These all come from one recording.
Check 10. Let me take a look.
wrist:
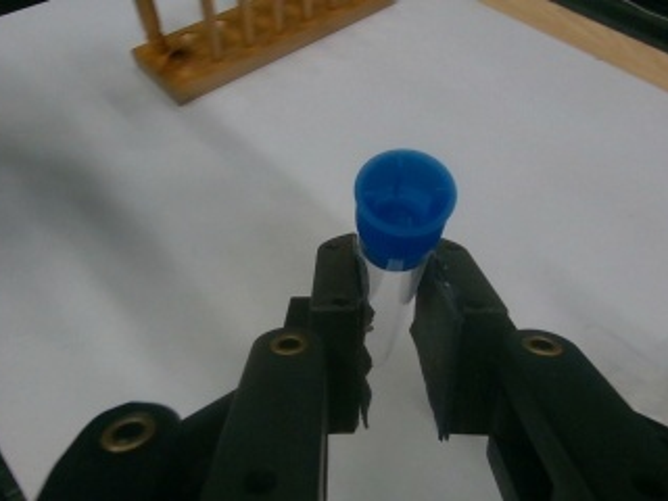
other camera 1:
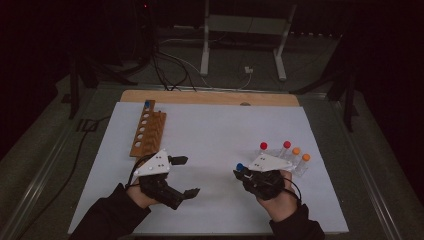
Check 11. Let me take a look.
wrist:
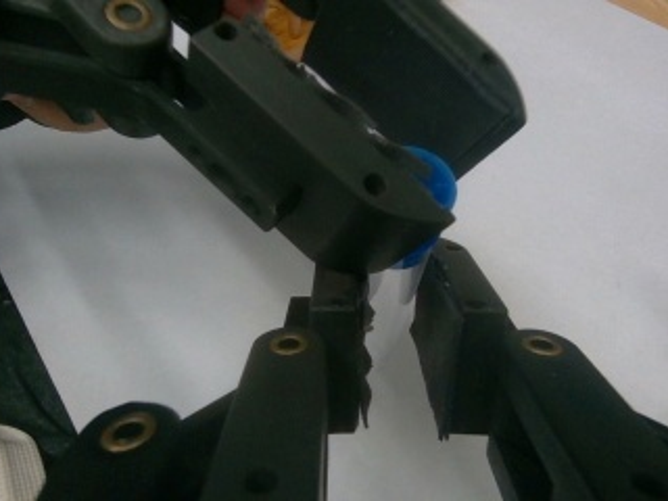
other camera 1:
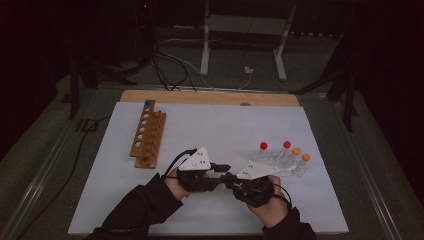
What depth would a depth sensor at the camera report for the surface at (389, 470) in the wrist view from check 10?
20.7 centimeters.
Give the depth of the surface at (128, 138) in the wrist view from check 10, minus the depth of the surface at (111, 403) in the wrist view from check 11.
11.6 centimeters.
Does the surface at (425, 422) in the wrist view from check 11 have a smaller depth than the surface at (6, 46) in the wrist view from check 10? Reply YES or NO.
YES.
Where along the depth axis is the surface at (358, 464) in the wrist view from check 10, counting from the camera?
20.8 centimeters.
